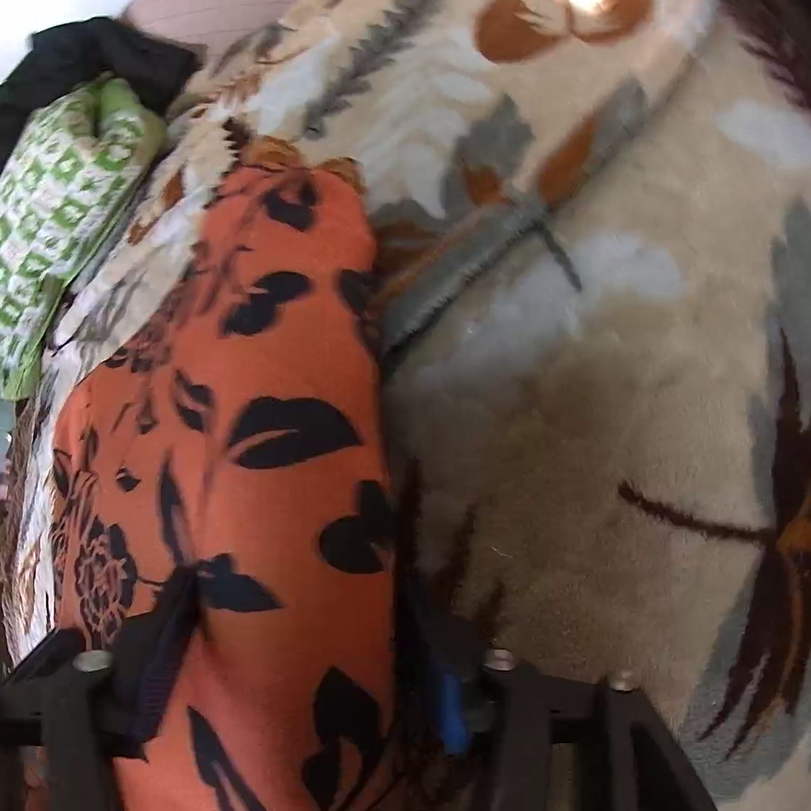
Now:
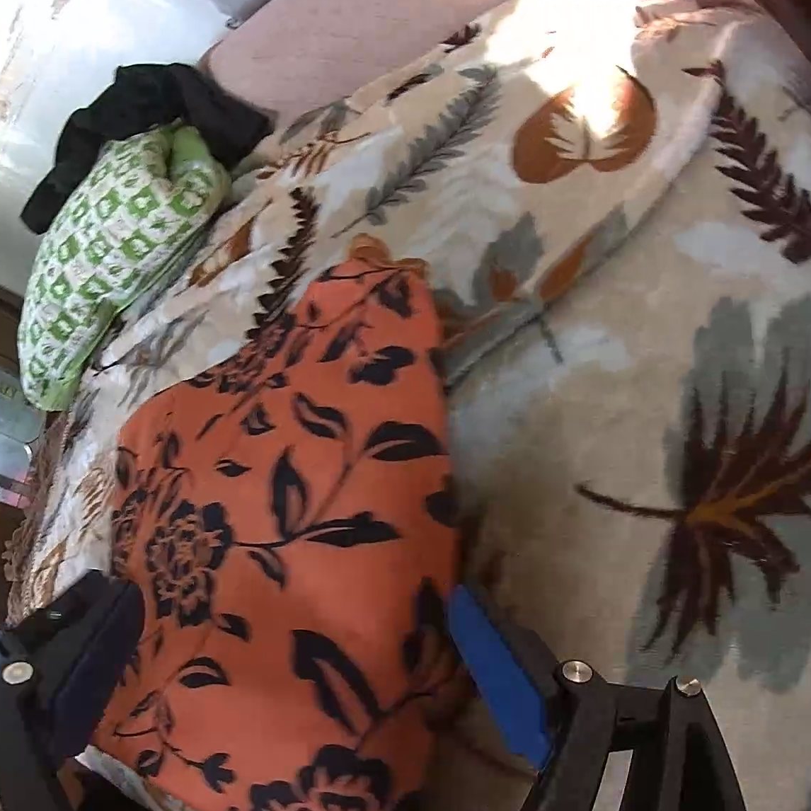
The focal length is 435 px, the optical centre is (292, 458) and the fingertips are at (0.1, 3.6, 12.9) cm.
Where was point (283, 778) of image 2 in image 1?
out of view
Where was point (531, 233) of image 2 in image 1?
[513, 119]
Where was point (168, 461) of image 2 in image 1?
[87, 464]
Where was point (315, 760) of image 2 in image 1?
out of view
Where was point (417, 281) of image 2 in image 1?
[339, 184]
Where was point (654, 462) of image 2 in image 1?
[729, 450]
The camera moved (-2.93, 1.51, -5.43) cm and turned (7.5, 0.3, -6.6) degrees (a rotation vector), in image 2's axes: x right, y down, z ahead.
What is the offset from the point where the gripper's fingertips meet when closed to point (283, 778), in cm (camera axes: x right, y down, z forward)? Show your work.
Match in image 1: out of view, so can't triangulate
Estimated depth ≈ 12.2 cm
Right of the camera ≈ -0.3 cm
Down from the camera ≈ 11.2 cm
From the fingertips = (right, down, depth) − fingertips = (-0.3, 11.2, 12.2) − (0.1, 3.6, 12.9) = (-0.4, 7.6, -0.7) cm
Is that point where the fingertips would close? no
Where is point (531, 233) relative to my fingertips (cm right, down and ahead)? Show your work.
Match in image 1: (513, 119)
Lens distortion: too large to triangulate
Estimated depth ≈ 18.3 cm
Right of the camera ≈ 12.7 cm
Down from the camera ≈ -12.0 cm
From the fingertips = (right, down, depth) − fingertips = (12.7, -12.0, 18.3) − (0.1, 3.6, 12.9) = (12.6, -15.6, 5.4) cm
Is that point where the fingertips would close? no
